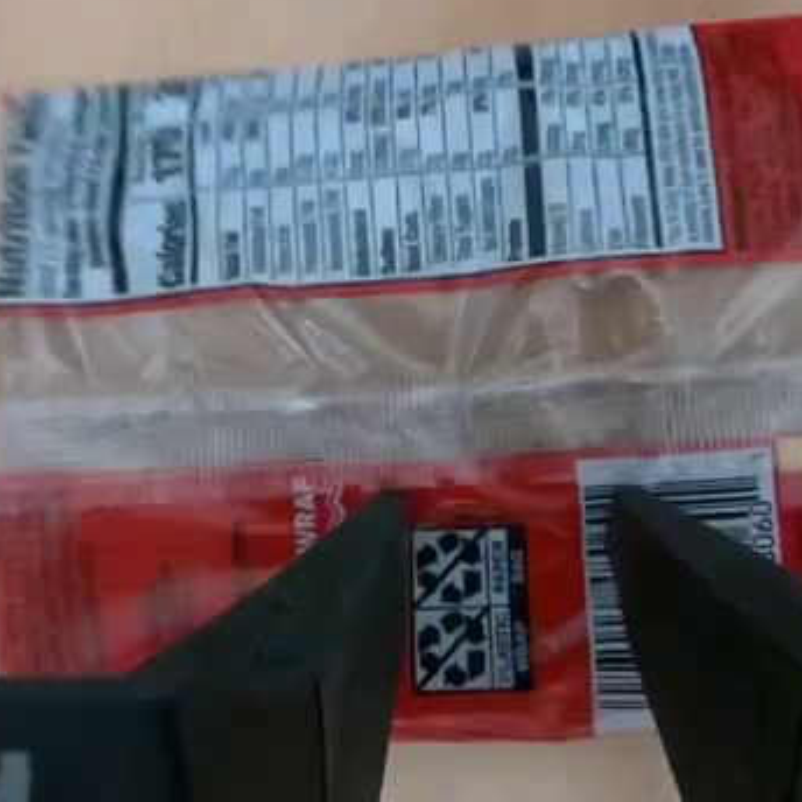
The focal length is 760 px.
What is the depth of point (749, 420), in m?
0.10
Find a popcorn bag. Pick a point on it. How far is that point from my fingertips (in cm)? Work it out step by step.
Where the fingertips would meet: pixel (521, 515), depth ≈ 10.9 cm
Popcorn bag: pixel (721, 264), depth ≈ 10.7 cm
Ahead = object depth - fingertip depth = 10.7 - 10.9 = -0.2 cm
Right of the fingertips ≈ 2.8 cm
Down from the fingertips ≈ -3.6 cm
Straight-line distance = sqrt(ahead^2 + right^2 + down^2) = sqrt((-0.2)^2 + 2.8^2 + (-3.6)^2) = 4.6 cm
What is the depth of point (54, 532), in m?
0.11
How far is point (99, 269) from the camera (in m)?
0.12
